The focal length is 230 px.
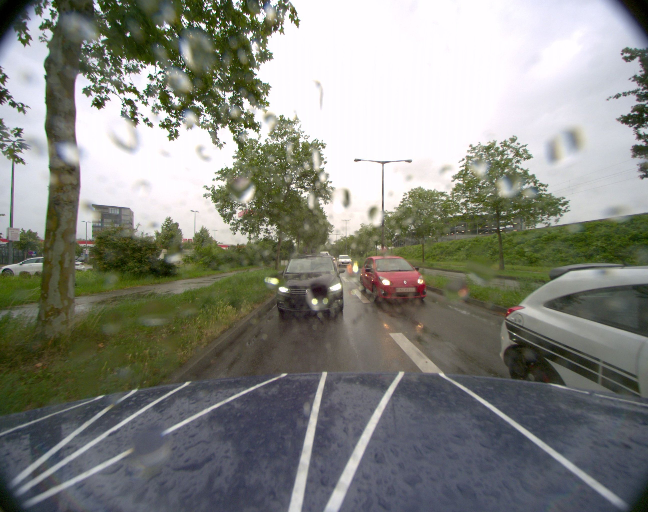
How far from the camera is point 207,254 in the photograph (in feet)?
73.0

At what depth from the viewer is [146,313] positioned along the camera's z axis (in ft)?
17.3

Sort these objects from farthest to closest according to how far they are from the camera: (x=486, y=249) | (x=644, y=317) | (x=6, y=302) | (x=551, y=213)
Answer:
(x=486, y=249) → (x=551, y=213) → (x=6, y=302) → (x=644, y=317)

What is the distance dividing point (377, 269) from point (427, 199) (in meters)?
27.2

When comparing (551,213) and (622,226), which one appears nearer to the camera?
(551,213)

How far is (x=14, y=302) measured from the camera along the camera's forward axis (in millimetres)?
7444

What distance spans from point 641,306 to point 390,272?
24.0 ft

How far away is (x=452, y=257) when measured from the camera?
45.8 m

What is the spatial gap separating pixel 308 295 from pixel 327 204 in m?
13.3

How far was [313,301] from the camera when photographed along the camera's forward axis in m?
5.28

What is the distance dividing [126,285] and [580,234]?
42.9 m

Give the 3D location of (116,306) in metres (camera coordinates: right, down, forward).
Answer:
(-5.20, 1.20, 5.66)

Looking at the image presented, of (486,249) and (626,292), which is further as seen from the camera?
(486,249)

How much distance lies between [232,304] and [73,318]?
2.88 meters

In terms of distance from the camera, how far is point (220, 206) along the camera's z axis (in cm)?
1394

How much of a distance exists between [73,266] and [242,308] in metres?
18.8

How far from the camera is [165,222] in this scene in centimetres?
2768

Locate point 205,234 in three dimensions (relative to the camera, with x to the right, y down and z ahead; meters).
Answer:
(-18.19, -3.65, 34.47)

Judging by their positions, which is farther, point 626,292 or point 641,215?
point 641,215

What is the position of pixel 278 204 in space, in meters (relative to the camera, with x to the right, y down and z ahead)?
(-2.87, -3.30, 14.02)

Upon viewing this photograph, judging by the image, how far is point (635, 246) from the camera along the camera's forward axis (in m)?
20.4

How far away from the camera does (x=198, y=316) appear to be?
16.7 feet

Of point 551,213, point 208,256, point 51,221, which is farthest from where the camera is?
point 208,256
